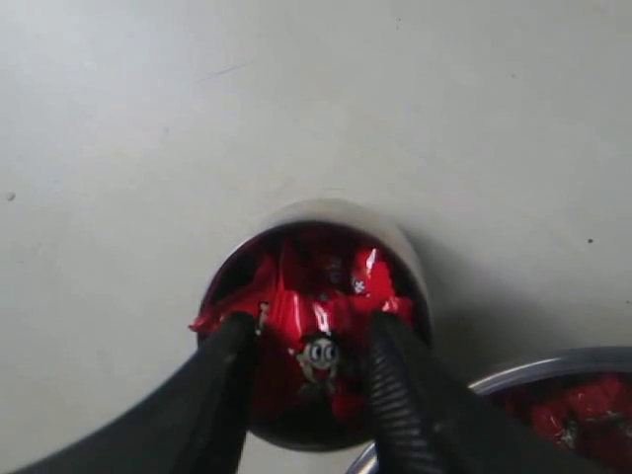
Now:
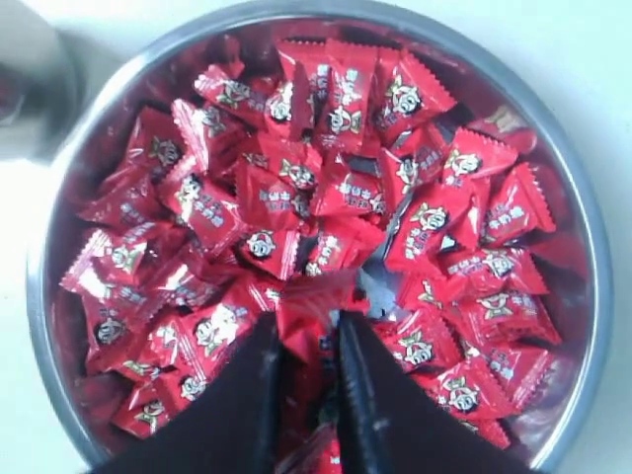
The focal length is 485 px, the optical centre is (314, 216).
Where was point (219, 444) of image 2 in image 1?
on the gripper
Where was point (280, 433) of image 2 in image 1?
on the gripper
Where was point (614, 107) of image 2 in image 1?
out of view
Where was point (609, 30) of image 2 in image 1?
out of view
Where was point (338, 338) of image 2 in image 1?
on the gripper
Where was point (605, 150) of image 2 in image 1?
out of view
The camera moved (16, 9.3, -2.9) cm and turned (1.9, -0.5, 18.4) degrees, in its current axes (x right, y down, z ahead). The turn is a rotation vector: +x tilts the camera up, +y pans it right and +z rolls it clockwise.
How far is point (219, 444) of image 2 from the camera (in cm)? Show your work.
Same point in image 1: it moves with the camera, so can't triangulate
Depth by eye ≈ 6.5 cm
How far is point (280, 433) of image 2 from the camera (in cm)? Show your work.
Same point in image 1: it moves with the camera, so can't triangulate
Depth by eye ≈ 9.7 cm
